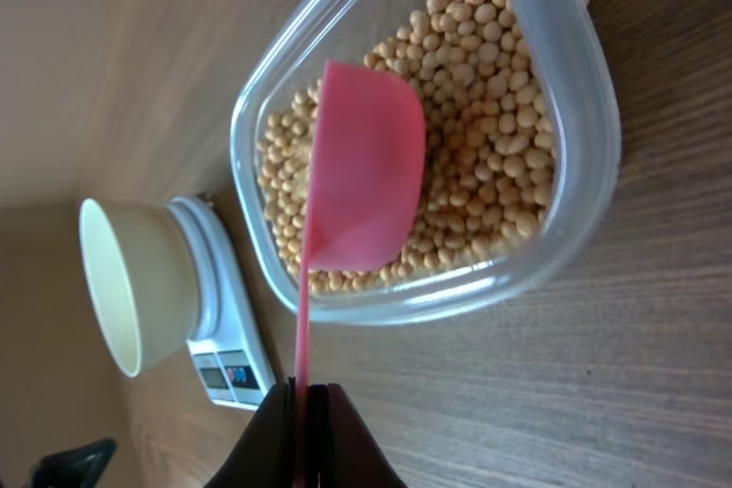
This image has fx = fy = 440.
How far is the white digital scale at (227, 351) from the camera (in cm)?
42.2
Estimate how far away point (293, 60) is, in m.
0.183
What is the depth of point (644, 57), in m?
0.141
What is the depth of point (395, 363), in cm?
26.5
